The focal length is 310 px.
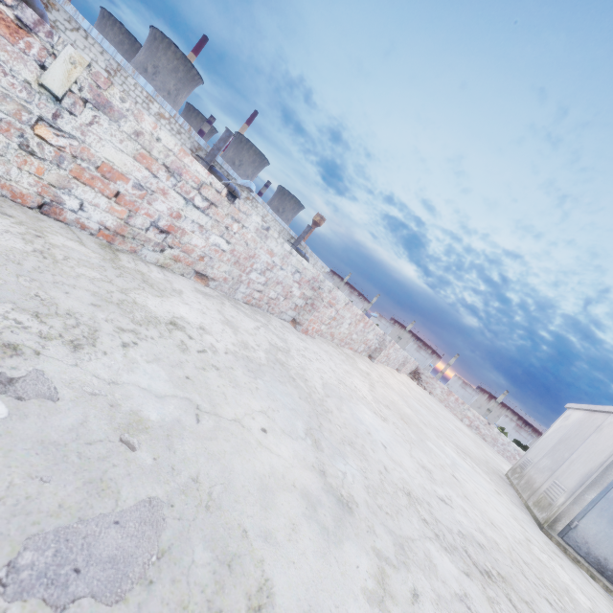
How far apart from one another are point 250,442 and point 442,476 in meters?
2.65

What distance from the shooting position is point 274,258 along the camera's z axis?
3.24 m

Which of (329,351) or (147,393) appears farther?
(329,351)

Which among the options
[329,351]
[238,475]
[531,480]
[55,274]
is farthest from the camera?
[531,480]

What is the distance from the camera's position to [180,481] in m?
0.89

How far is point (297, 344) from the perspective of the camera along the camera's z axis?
11.5ft

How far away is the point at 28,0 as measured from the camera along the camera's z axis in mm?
12266

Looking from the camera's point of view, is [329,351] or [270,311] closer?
[270,311]

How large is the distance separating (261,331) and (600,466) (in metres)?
5.32

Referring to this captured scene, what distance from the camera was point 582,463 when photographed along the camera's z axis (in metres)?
4.89

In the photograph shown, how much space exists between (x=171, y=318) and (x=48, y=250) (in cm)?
64

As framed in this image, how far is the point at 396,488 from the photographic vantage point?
1.96 metres

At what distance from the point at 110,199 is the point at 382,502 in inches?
93.7

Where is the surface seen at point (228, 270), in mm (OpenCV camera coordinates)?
(-741, -341, 2908)

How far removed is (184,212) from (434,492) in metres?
2.92

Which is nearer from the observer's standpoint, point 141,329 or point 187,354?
point 141,329

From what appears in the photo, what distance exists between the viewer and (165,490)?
83 cm

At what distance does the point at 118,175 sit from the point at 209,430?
1.62 meters

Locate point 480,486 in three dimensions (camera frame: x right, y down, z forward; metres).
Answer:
(2.31, 2.39, 4.08)

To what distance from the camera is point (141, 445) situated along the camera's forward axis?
0.89 metres

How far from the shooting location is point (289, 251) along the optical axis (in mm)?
3340

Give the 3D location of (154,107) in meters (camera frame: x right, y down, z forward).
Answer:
(-9.02, -11.81, 18.22)

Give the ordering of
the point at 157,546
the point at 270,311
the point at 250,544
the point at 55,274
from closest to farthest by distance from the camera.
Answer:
the point at 157,546, the point at 250,544, the point at 55,274, the point at 270,311
